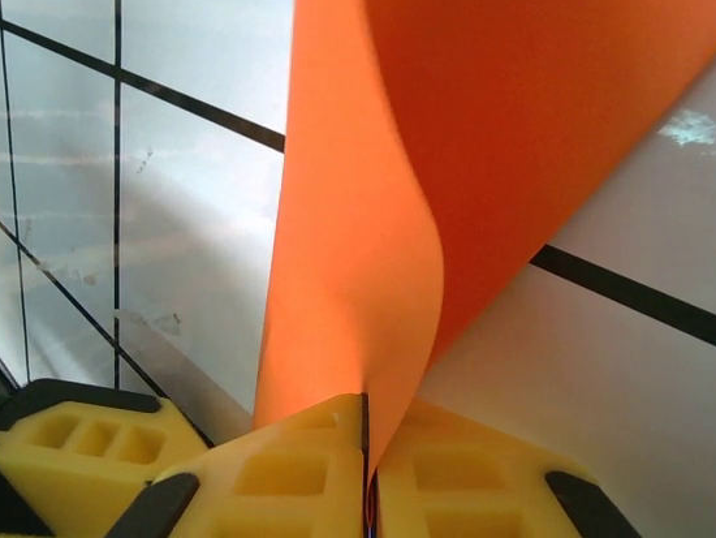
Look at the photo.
To face the orange sheet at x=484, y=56 head-on, the arm should shift in its camera frame up.
